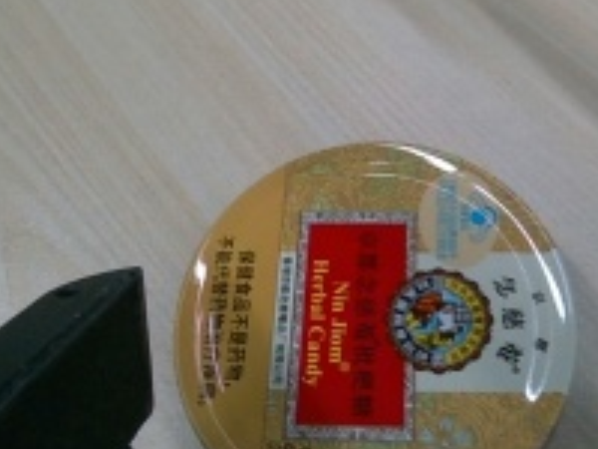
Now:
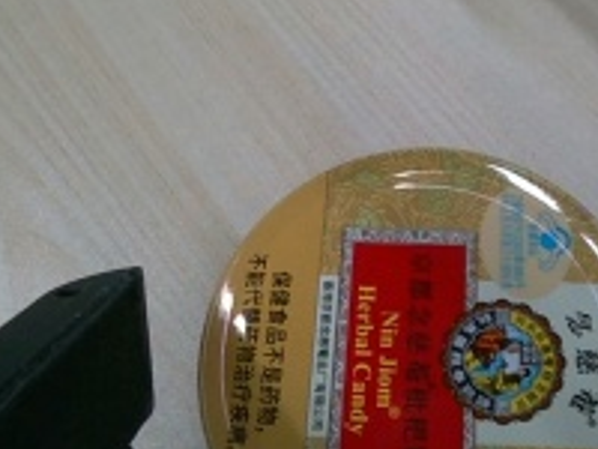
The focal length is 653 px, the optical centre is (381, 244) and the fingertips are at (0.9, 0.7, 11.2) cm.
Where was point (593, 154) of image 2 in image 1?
[529, 150]
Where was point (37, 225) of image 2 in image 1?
[31, 226]
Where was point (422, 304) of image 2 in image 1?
[369, 274]
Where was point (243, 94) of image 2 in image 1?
[216, 105]
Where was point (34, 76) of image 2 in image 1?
[28, 95]
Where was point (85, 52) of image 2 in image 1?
[74, 72]
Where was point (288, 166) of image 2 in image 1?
[255, 166]
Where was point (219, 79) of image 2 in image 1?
[195, 93]
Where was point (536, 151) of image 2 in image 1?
[478, 148]
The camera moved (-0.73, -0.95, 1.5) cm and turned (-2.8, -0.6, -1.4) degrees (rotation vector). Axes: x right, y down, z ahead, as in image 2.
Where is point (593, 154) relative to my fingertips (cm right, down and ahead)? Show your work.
In image 1: (529, 150)
Lens distortion: small
Corrected for the turn = (529, 150) rotated by (2.8, 0.6, 1.4) degrees = (540, 121)
Shift in x = 540 - 593 = -53 px
Pixels from centre = 540 - 381 = 159 px
Depth = (focal length * move right - pixels from centre * move ahead) / shift = (653 * (-0.73) - 159 * 1.5) / (-53) = (-476.69 - 238.5) / (-53) = -715.19 / (-53) = 13.5 cm
Right of the camera = (x - centre x) * depth / focal length = (593 - 381) * 13.5 / 653 = 4.4 cm
Down from the camera = (y - centre y) * depth / focal length = (154 - 244) * 13.5 / 653 = -1.9 cm
From the fingertips = (right, down, depth) - fingertips = (4.4, -1.9, 13.5) - (0.9, 0.7, 11.2) = (3.5, -2.6, 2.3) cm
Between the fingers? no
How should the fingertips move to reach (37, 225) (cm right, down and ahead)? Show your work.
In image 1: (31, 226)
Lens distortion: small
Corrected for the turn = (31, 226) rotated by (2.8, 0.6, 1.4) degrees = (40, 186)
Shift in y = 186 - 225 = -39 px
Pixels from centre = 186 - 244 = -58 px
Depth = (focal length * move down - pixels from centre * move ahead) / shift = (653 * (-0.95) - (-58) * 1.5) / (-39) = (-620.35 - (-87)) / (-39) = -533.35 / (-39) = 13.7 cm
Right of the camera = (x - centre x) * depth / focal length = (37 - 381) * 13.7 / 653 = -7.2 cm
Down from the camera = (y - centre y) * depth / focal length = (225 - 244) * 13.7 / 653 = -0.4 cm
From the fingertips = (right, down, depth) - fingertips = (-7.2, -0.4, 13.7) - (0.9, 0.7, 11.2) = (-8.1, -1.1, 2.5) cm
Between the fingers? no
